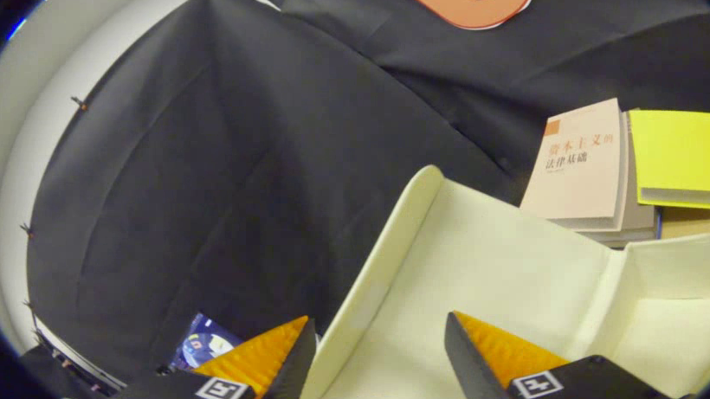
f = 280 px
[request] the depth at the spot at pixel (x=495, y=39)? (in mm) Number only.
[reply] 469
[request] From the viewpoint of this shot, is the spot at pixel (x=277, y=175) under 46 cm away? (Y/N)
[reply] N
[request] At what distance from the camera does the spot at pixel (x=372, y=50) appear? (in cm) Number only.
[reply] 72.2
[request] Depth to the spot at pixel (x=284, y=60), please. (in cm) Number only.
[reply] 73.9
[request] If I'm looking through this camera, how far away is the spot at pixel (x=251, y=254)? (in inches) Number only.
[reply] 30.6
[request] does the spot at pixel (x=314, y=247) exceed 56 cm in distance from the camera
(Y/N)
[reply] Y
